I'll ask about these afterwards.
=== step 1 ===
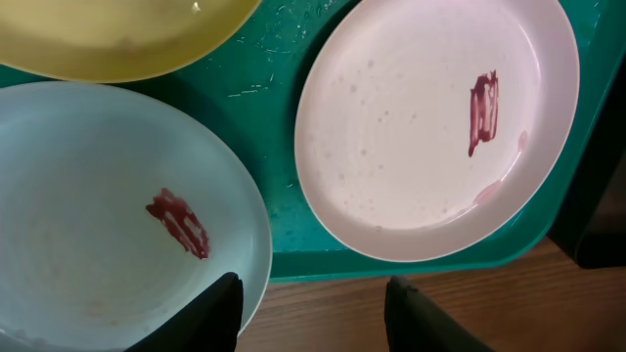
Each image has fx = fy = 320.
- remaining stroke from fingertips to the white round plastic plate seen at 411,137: 13 cm.
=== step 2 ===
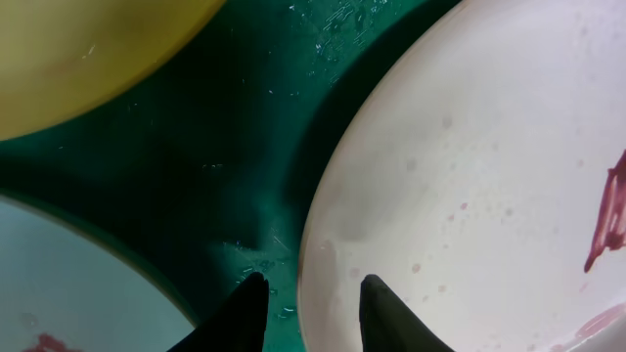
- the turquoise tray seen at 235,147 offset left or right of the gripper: Left: 2 cm.
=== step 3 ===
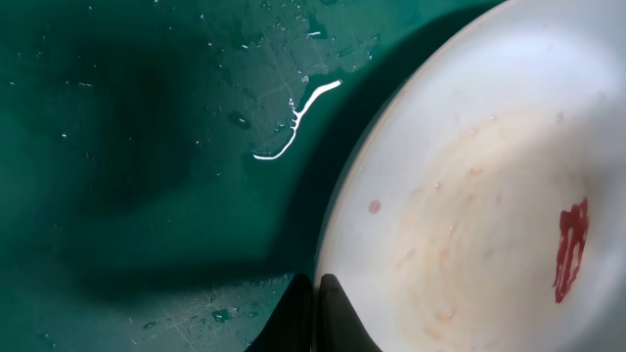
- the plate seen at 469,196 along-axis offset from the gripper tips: 3 cm.
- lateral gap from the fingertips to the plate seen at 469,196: Right: 6 cm.
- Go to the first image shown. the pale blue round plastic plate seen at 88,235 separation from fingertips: 16 cm.
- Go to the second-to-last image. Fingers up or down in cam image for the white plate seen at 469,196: Up.
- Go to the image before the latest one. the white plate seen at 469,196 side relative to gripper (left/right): Right.
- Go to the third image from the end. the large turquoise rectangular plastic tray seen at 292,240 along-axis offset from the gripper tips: 11 cm.
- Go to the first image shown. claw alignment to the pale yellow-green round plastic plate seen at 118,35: Left: 10 cm, up: 7 cm.
